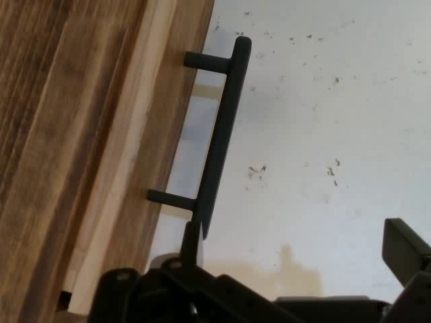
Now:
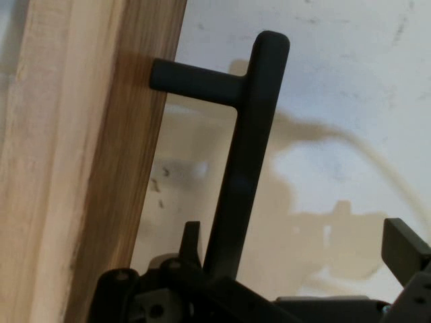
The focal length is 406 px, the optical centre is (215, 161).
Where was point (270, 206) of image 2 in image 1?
[410, 181]
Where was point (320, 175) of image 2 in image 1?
out of view
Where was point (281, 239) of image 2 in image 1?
[420, 202]
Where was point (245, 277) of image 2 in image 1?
hidden
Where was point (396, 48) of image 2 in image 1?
out of view
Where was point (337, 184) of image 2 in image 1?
out of view
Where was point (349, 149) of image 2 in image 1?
out of view
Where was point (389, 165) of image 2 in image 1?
out of view
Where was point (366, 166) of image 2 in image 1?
out of view
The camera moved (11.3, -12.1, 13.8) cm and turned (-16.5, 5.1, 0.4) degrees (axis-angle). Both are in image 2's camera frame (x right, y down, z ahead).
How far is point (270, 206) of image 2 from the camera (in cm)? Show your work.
Match in image 1: (410, 181)
Lens distortion: small
Without the rotation = (410, 181) rotated by (16.5, -5.1, -0.4) degrees = (371, 62)
Shift in y = 62 - 206 = -144 px
Pixels from centre = 62 - 161 = -99 px
Depth = (focal length * move down - pixels from centre * move ahead) / shift = (406 * (-12.1) - (-99) * 13.8) / (-144) = (-4912.6 - (-1366.2)) / (-144) = -3546.4 / (-144) = 24.6 cm
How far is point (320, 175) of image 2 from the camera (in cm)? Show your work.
Match in image 1: out of view, so can't triangulate
Estimated depth ~ 24.3 cm
